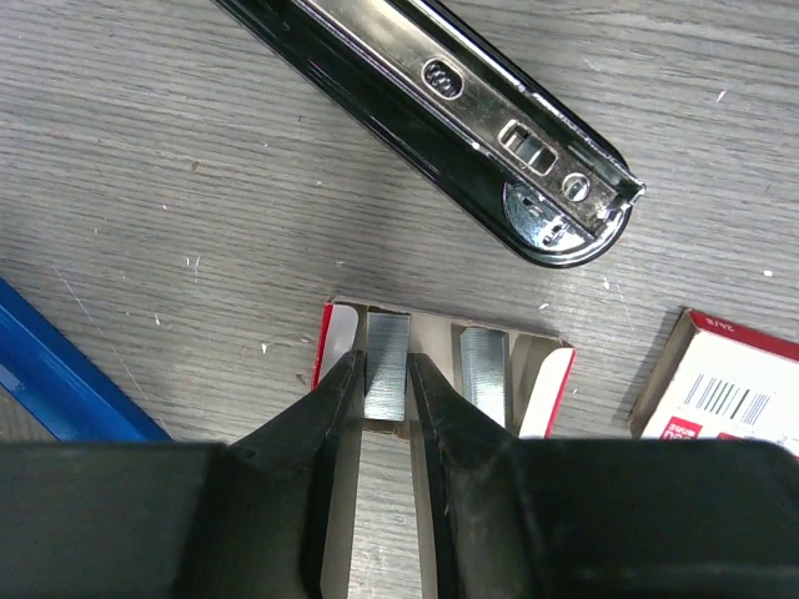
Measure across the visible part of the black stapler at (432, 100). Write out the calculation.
True size ≈ 3.6 cm
Edge pixels: (392, 149), (484, 39)
Size in the image = √((484 - 392)² + (149 - 39)²) = 143 px
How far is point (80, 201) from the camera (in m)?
0.145
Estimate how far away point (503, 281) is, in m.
0.143
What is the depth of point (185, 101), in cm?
13.5
